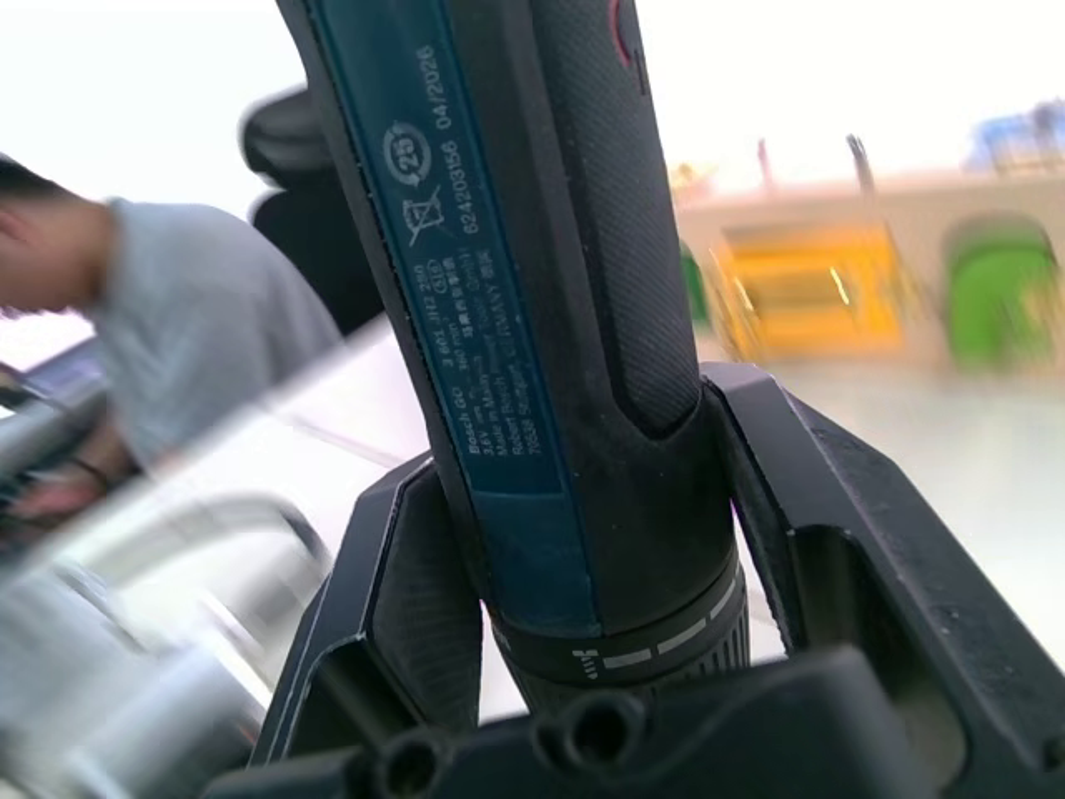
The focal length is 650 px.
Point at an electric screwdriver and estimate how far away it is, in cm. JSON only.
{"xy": [493, 129], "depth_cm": 5.8}
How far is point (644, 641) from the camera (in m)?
0.078
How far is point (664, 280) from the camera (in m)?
0.068
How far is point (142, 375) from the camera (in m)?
0.886
